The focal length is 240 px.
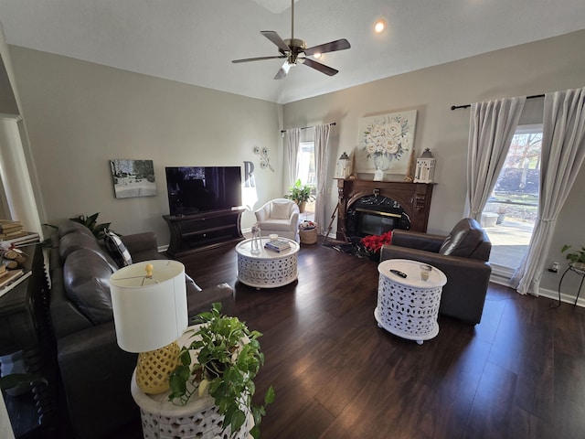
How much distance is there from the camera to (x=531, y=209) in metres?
3.02

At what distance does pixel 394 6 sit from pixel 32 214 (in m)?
4.73

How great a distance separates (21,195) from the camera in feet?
8.16

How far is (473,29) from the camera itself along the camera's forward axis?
2879 mm

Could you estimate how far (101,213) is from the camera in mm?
3699

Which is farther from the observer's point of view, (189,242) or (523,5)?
(189,242)

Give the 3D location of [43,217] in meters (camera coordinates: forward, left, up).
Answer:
(3.24, 3.34, 0.03)

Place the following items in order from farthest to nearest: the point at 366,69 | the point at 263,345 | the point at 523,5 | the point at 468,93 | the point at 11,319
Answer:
the point at 366,69 > the point at 468,93 > the point at 523,5 > the point at 263,345 > the point at 11,319

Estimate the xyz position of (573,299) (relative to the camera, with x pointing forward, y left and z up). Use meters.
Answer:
(2.77, -3.23, -0.92)

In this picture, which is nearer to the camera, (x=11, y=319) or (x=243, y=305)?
(x=11, y=319)

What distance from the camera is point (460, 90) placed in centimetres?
331

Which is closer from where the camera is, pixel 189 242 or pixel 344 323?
pixel 344 323

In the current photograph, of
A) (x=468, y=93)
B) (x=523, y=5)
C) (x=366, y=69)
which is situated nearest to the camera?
(x=523, y=5)

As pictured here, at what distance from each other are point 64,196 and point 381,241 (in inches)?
185

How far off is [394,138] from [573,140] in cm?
198

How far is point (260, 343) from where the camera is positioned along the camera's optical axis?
2.12 meters

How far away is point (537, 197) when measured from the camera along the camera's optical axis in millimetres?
2975

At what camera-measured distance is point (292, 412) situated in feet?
5.09

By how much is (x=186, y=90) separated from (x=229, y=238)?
2.77 metres

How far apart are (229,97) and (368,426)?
17.2 ft

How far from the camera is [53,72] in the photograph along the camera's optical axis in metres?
3.11

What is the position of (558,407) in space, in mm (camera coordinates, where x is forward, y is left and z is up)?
(1593, -1759, -1240)

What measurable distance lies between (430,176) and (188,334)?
3.70 meters
